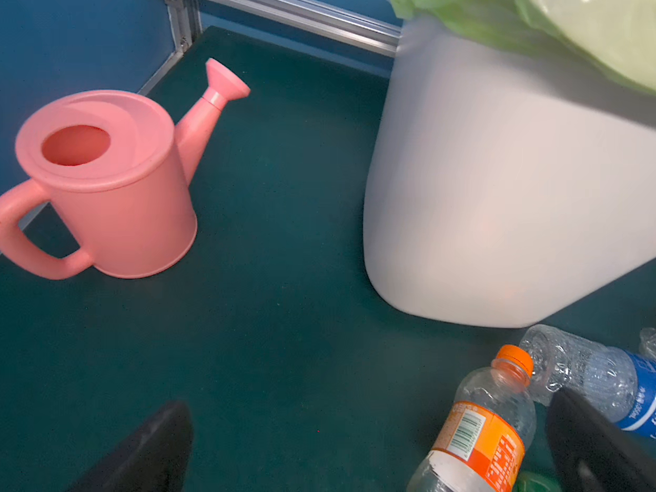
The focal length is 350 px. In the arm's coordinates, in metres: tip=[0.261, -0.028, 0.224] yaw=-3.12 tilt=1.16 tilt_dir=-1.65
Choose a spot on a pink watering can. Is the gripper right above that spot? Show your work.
Pink watering can: pixel (109, 159)
Going straight down, the gripper lands at: (291, 481)
Gap right in the image ≈ -0.149 m
Gap up in the image ≈ 0.157 m
Image right, in the arm's axes = (cos(yaw), sin(yaw)) = (cos(-3.12), sin(-3.12)) = (-1.000, -0.022)
Image up, in the arm's axes = (-sin(yaw), cos(yaw)) = (0.022, -1.000)
Move = gap right * image right + gap up * image up = -0.149 * (-1.000, -0.022) + 0.157 * (0.022, -1.000) = (0.152, -0.154) m
Target = tip + move = (0.261, -0.028) + (0.152, -0.154) = (0.413, -0.182) m
Length of the move = sqrt(0.152^2 + (-0.154)^2) = 0.216 m
Lined up (within 0.02 m)? 0.216 >= 0.02, so no
